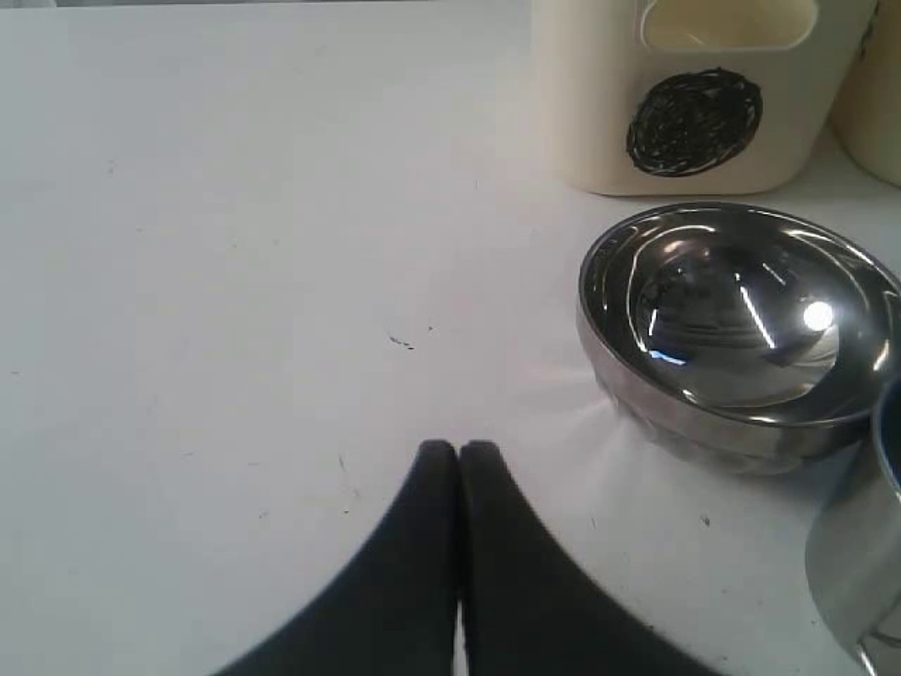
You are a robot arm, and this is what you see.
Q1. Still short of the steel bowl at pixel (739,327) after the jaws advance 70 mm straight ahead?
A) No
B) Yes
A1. B

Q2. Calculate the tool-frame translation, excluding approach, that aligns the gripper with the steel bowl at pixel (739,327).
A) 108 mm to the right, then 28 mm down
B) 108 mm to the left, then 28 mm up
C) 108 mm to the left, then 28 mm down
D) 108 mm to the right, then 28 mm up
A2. A

